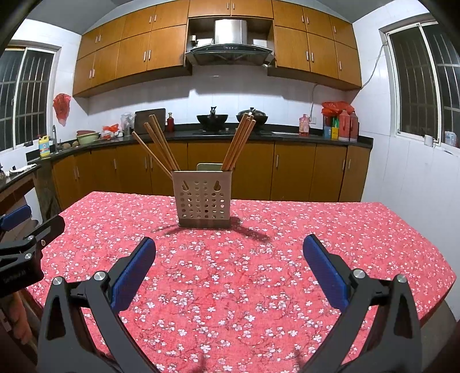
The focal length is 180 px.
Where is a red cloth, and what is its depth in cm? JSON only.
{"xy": [238, 295], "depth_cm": 23.8}
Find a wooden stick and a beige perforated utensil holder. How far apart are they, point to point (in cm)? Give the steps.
Wooden stick: at (249, 127), depth ≈ 30.8 cm
Beige perforated utensil holder: at (201, 193), depth ≈ 39.0 cm
Gap in the image plane ≈ 15.7 cm
Depth gap = 39.0 − 30.8 = 8.2 cm
Straight-line distance = √(gap in the image plane² + depth gap²) = √(15.7² + 8.2²) = 17.7 cm
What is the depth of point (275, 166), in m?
1.56
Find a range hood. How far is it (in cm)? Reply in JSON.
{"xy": [230, 48], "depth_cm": 130.3}
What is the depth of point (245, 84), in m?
1.81
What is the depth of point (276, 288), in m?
0.25
